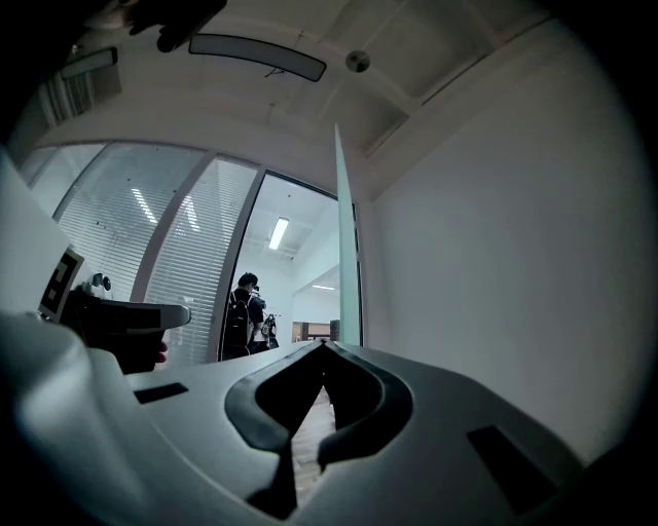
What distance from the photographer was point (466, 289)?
0.700 m

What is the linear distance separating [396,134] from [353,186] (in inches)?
43.51

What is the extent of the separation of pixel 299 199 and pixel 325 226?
767mm

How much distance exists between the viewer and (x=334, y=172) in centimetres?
152.5

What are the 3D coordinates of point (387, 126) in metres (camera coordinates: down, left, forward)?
(-1.977, -0.883, 1.731)

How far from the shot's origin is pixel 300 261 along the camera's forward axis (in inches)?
161.94

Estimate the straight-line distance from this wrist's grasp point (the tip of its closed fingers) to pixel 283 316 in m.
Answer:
4.251

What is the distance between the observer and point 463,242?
75.8 centimetres

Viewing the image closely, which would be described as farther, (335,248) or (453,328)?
(335,248)

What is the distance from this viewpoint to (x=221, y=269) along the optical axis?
0.741 meters

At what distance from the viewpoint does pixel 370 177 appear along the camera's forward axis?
6.254 feet

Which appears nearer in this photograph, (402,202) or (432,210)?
(432,210)

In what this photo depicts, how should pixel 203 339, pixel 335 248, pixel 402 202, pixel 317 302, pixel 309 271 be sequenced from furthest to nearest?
pixel 317 302 > pixel 309 271 > pixel 335 248 > pixel 402 202 > pixel 203 339

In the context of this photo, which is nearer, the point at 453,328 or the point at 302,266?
the point at 453,328

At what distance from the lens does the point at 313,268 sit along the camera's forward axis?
3281 mm

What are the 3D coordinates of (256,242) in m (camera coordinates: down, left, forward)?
(-0.576, 2.026, 4.254)

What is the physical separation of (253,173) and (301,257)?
10.135 feet

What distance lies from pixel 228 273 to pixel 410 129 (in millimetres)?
2380

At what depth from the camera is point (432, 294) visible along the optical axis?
887 millimetres

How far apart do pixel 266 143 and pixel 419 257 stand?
66.51 inches

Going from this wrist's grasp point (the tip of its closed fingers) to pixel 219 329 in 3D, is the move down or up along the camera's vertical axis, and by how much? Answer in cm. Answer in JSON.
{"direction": "down", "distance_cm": 27.5}

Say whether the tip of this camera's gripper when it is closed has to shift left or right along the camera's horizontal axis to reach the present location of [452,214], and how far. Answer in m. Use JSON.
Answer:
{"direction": "right", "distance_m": 0.849}

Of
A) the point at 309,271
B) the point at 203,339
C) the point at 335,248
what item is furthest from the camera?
the point at 309,271

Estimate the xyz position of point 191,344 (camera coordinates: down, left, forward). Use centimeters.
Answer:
(39.6, 64.8, 55.2)

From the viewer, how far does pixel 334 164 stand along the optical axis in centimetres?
159.5

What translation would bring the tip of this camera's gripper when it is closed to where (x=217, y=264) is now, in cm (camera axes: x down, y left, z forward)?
(-4.3, 58.3, 63.2)

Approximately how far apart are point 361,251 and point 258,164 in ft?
3.710
